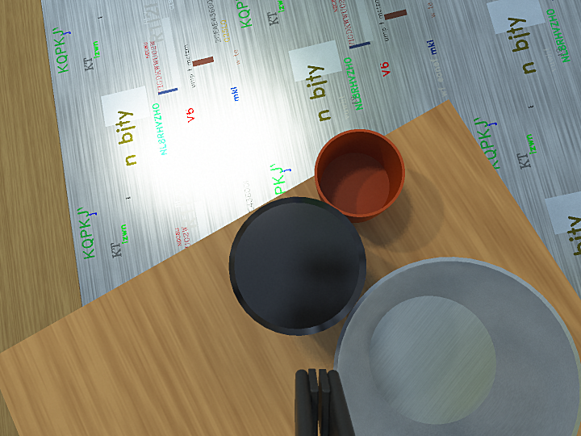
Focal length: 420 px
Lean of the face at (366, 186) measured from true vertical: 90 degrees
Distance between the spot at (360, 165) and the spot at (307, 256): 13 centimeters
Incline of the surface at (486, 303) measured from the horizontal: 57 degrees
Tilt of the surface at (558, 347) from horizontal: 77 degrees
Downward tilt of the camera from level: 81 degrees
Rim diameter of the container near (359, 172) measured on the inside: 6 centimeters
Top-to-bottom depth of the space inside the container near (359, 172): 5 centimeters
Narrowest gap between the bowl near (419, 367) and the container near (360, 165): 4 centimeters
